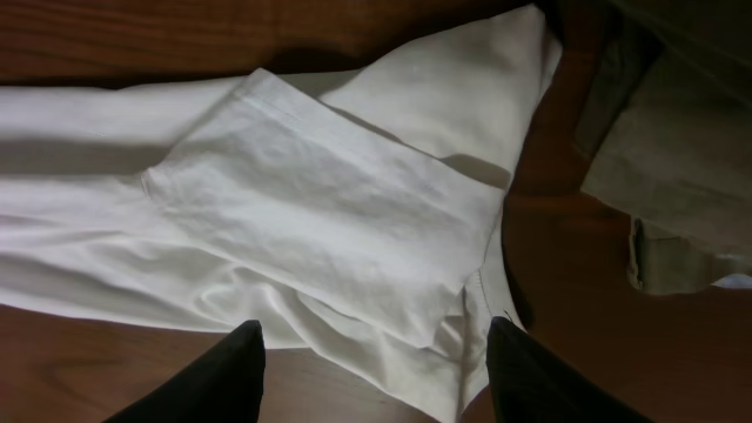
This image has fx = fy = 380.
So is the white cloth at (296, 225) left of the fingers, or right of them? left
The white cloth at (296, 225) — how far ahead of the fingertips along the approach axis? [meters] Round it. around 0.12 metres
